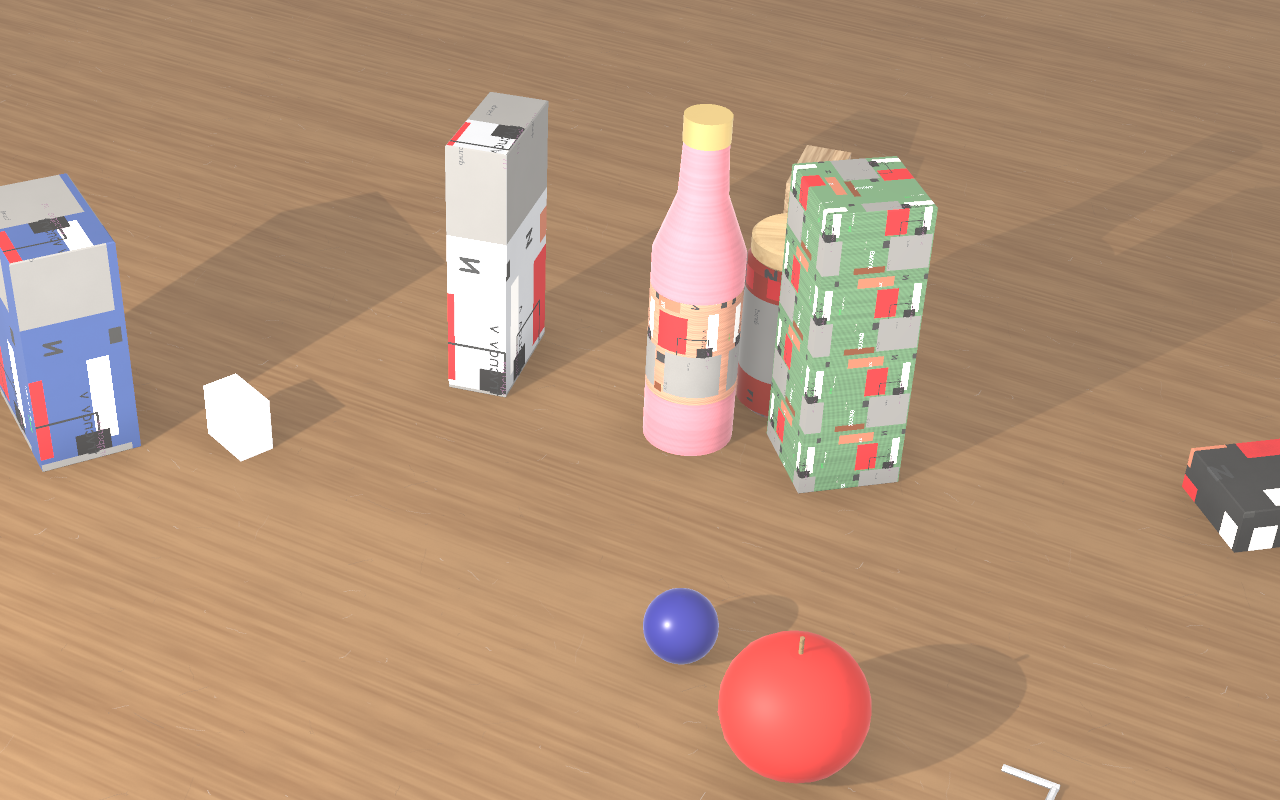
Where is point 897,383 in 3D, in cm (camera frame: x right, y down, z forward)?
(16.1, -1.0, 118.3)

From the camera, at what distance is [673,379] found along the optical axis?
3.983 ft

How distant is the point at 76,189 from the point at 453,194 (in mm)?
237

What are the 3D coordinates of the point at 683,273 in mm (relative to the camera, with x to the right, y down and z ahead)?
(27, -78, 1170)

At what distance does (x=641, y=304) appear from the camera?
1.40 metres

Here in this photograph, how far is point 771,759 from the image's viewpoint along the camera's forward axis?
3.163 feet

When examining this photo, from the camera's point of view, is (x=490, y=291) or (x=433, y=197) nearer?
(x=490, y=291)

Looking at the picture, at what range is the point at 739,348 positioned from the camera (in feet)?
4.19

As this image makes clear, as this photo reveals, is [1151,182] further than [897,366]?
Yes

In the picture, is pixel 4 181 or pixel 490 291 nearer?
pixel 490 291

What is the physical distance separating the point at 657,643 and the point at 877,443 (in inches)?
9.23

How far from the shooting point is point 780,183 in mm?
1577

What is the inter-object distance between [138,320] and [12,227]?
21.0cm

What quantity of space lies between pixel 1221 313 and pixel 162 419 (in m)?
0.78

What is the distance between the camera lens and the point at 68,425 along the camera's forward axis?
119.1cm

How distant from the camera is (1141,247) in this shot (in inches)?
59.44

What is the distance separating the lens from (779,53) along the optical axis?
1803mm

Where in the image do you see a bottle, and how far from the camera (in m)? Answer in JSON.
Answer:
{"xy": [696, 297], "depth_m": 1.177}
